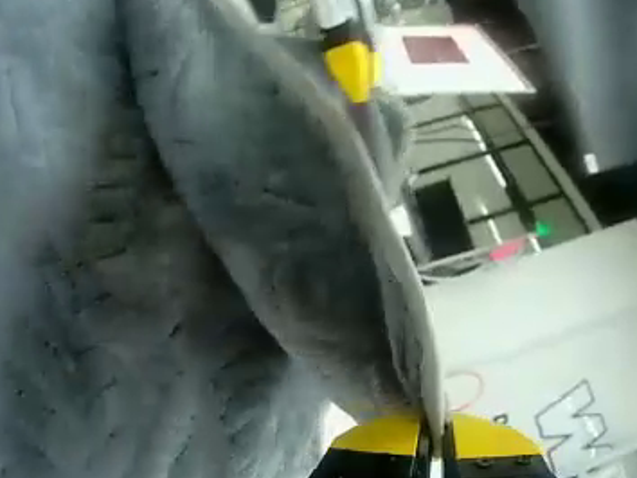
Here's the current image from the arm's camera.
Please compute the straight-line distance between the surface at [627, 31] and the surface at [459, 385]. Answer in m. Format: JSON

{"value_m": 2.562}

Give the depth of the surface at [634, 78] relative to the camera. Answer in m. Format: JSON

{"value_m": 0.438}

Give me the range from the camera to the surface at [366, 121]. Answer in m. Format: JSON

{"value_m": 0.281}

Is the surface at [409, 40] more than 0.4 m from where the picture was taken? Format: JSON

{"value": true}

